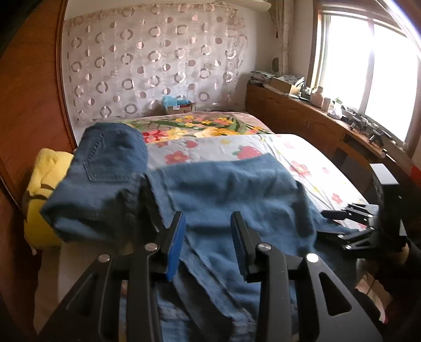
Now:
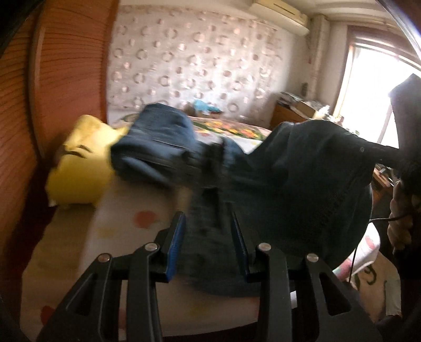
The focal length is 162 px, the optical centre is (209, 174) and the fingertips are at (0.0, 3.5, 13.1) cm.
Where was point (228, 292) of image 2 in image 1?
out of view
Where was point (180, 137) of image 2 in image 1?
[122, 165]
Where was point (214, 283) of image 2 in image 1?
out of view
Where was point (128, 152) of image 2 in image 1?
[59, 211]
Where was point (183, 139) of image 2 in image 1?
[126, 166]
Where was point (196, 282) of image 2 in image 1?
out of view
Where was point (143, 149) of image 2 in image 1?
[71, 206]
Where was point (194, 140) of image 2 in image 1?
[141, 164]
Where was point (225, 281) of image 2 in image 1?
out of view
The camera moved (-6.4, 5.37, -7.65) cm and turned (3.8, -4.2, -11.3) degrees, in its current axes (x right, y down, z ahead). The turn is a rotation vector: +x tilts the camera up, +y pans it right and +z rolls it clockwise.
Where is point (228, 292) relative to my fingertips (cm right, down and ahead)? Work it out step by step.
In image 1: out of view, so can't triangulate
Depth by eye ≈ 14.5 cm
Right of the camera ≈ 2.1 cm
Down from the camera ≈ 13.1 cm
From the fingertips = (right, down, depth) - fingertips = (2.1, 13.1, 14.5) - (0.0, 3.5, 13.1) = (2.1, 9.6, 1.4) cm
Between the fingers? no
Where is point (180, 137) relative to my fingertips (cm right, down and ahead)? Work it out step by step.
In image 1: (122, 165)
Lens distortion: too large to triangulate
Depth by eye ≈ 33.2 cm
Right of the camera ≈ -6.1 cm
Down from the camera ≈ -7.8 cm
From the fingertips = (right, down, depth) - fingertips = (-6.1, -7.8, 33.2) - (0.0, 3.5, 13.1) = (-6.1, -11.3, 20.1) cm
Between the fingers? no
